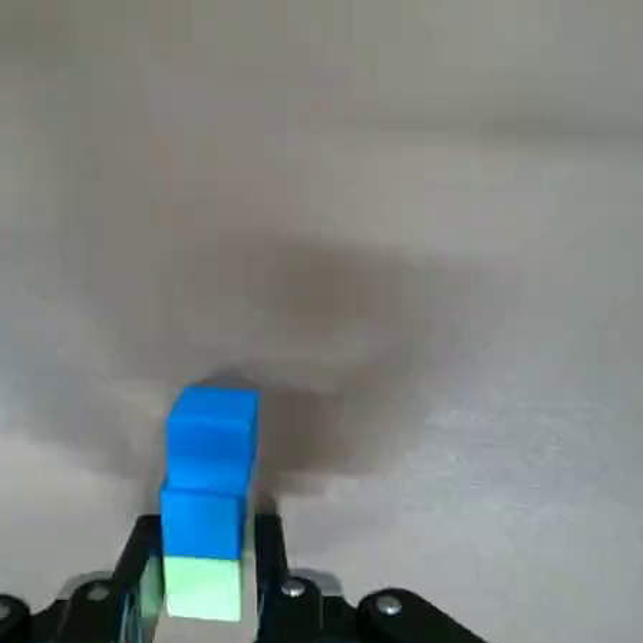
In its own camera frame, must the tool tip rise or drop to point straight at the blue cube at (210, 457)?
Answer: Up, in the camera frame.
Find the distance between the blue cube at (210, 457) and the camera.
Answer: Depth: 12.8 cm.
